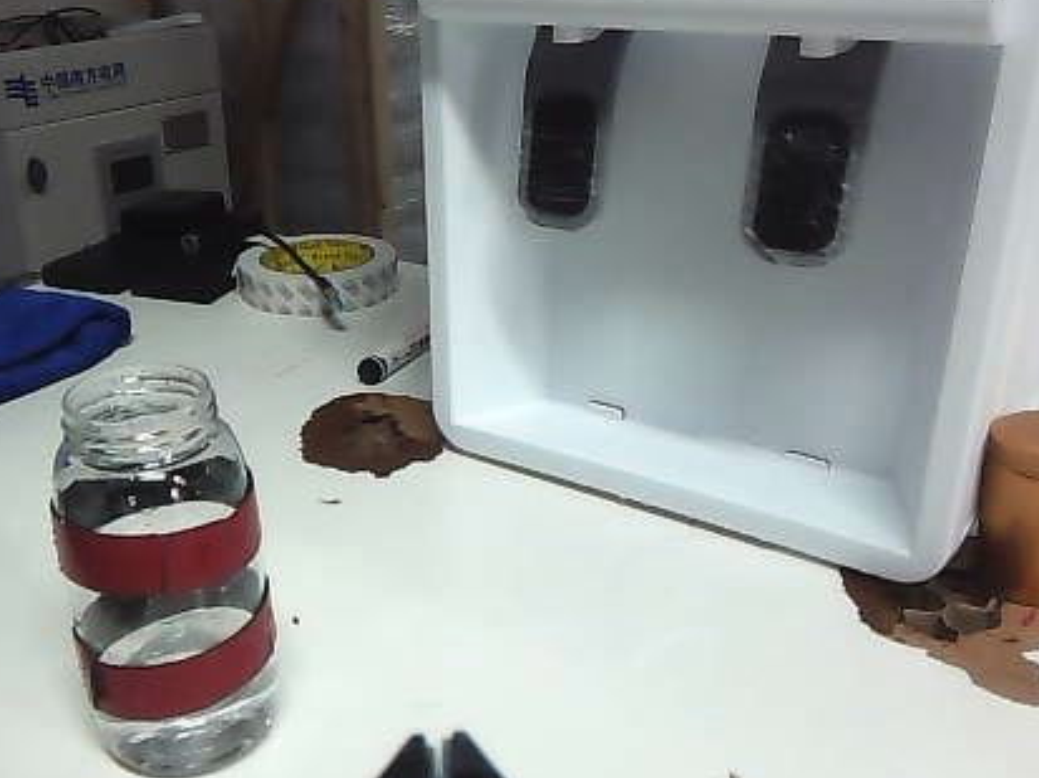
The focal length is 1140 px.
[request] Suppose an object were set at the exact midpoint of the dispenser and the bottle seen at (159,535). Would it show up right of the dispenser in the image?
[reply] no
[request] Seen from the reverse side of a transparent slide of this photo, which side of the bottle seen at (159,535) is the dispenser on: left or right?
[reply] left
